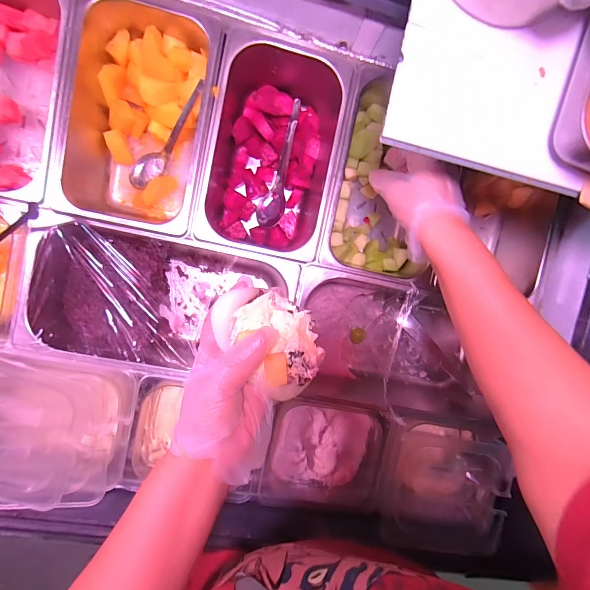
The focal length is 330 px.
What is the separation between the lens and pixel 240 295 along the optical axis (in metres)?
0.314

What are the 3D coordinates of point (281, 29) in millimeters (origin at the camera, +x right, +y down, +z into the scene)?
(-16, -325, 406)

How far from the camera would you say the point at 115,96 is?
0.424 meters

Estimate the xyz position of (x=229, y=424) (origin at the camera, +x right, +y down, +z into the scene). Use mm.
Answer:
(-55, 108, 275)

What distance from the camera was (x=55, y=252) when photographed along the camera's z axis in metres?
0.398

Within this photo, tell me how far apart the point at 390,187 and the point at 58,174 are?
384 millimetres

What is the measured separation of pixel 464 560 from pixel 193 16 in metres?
0.792

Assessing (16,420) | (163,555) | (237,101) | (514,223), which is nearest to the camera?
(163,555)

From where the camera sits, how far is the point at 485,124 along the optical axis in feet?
0.925

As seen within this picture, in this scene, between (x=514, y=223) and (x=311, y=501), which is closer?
(x=311, y=501)

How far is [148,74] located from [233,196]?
176 mm

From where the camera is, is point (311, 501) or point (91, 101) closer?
point (91, 101)

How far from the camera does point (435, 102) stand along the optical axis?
0.897 feet

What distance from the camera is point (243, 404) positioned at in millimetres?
303

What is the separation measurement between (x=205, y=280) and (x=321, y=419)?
0.891 ft

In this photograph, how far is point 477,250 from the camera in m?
0.306

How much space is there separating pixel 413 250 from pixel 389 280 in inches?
3.63

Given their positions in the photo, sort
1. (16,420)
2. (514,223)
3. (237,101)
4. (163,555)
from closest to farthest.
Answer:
(163,555) → (16,420) → (237,101) → (514,223)

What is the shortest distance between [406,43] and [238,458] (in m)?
0.357

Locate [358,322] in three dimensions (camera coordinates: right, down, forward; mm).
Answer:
(104, 44, 540)

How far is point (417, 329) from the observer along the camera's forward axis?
1.764 ft

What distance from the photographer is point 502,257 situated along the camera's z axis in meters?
0.548

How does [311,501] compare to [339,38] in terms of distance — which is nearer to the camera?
[339,38]
